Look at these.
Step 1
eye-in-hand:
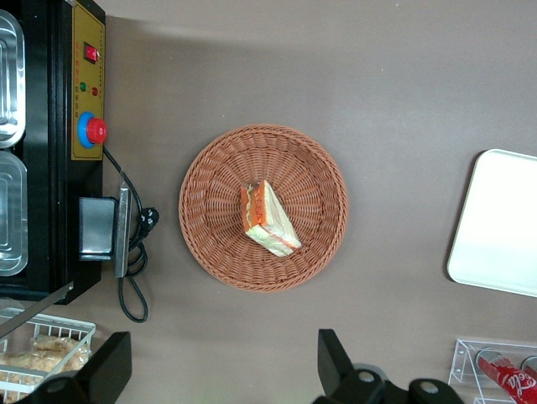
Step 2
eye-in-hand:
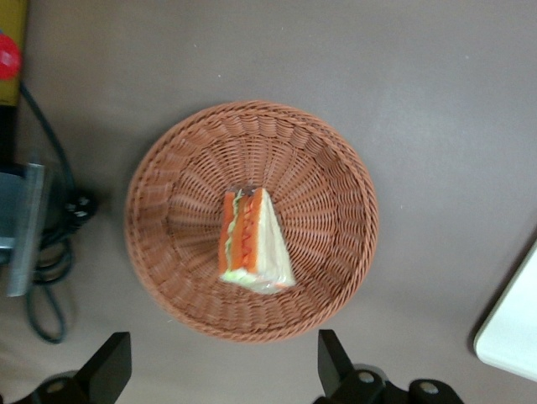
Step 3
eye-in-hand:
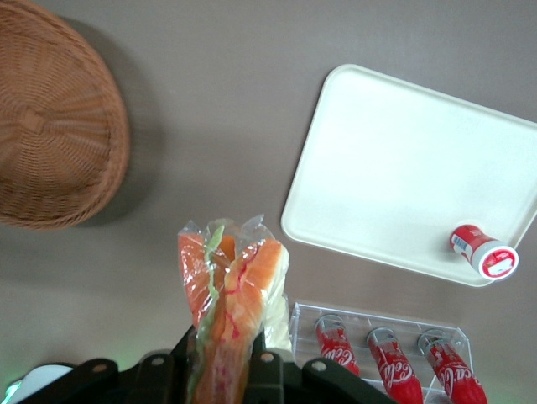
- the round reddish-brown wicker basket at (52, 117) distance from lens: 44.5 centimetres
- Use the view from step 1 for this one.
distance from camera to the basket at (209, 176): 58.5 centimetres
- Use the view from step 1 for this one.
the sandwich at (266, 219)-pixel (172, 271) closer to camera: The sandwich at (266, 219)
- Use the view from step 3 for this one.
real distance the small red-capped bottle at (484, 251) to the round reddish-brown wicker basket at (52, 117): 63.3 centimetres
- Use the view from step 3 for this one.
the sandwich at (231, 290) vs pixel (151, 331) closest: The sandwich at (231, 290)
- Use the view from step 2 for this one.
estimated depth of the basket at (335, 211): 41.9 centimetres
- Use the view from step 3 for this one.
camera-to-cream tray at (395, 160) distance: 48.0 centimetres
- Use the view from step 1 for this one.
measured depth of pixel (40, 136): 46.1 centimetres
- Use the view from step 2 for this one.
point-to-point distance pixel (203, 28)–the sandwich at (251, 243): 25.2 centimetres
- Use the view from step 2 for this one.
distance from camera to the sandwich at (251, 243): 32.3 centimetres
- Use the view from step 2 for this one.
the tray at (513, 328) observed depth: 48.4 centimetres
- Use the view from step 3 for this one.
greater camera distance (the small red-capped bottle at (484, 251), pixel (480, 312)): Pixel (480, 312)
